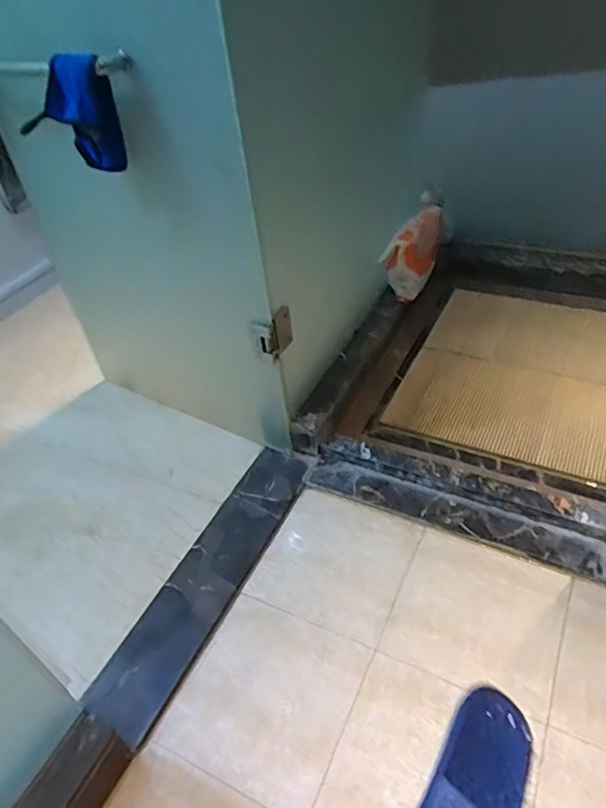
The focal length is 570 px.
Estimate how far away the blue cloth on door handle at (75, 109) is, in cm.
100.2
